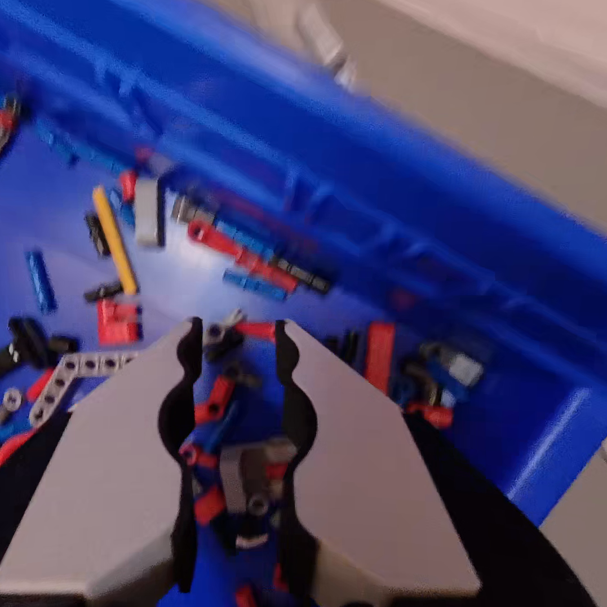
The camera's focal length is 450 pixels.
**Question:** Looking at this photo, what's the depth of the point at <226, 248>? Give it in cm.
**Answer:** 16.7

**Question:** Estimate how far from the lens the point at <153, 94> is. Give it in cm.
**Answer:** 10.1

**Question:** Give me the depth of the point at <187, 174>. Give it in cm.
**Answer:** 13.7

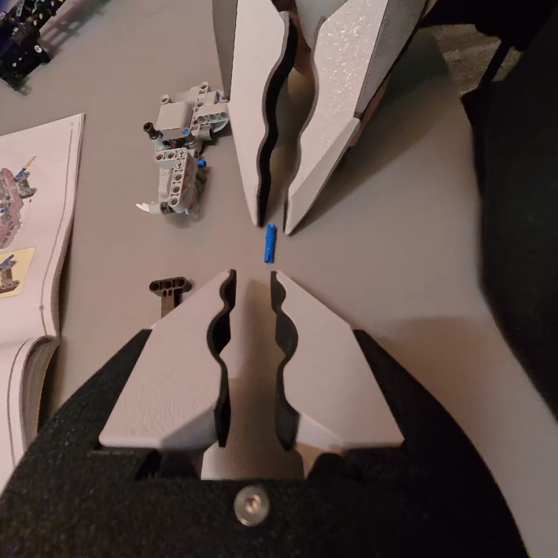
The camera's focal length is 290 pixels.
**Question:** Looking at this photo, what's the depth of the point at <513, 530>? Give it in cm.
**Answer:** 5.1

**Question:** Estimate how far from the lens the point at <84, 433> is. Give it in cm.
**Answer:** 5.9

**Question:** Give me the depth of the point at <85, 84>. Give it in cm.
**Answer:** 26.1

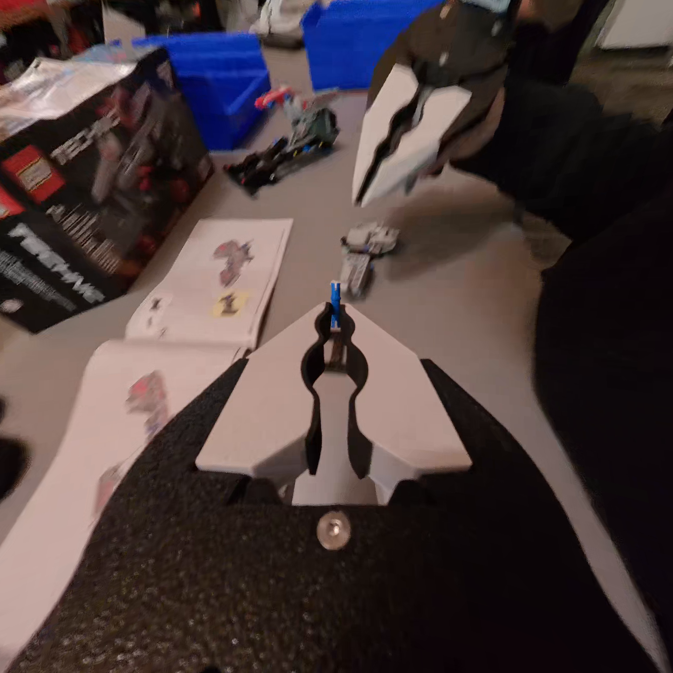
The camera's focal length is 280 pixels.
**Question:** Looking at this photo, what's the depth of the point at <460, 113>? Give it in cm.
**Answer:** 19.4

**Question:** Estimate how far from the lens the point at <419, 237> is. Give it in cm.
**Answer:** 32.6

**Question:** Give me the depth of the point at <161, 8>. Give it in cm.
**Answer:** 242.0

